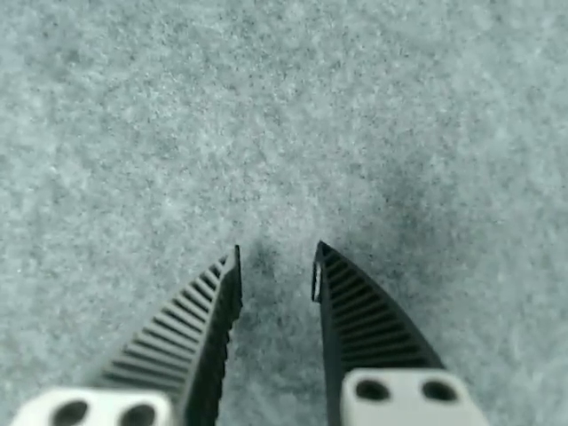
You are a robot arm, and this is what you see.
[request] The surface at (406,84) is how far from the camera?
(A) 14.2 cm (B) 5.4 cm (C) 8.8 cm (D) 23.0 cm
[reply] A
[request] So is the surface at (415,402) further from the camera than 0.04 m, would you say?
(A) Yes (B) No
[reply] A
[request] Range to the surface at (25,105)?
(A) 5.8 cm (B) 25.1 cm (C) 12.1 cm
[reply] C
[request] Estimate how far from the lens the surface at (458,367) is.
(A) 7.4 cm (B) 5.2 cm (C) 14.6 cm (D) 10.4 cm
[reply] C
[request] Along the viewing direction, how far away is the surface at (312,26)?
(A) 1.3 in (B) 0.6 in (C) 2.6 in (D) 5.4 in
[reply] D
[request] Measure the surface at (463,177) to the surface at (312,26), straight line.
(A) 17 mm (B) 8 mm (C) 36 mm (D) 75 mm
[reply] D
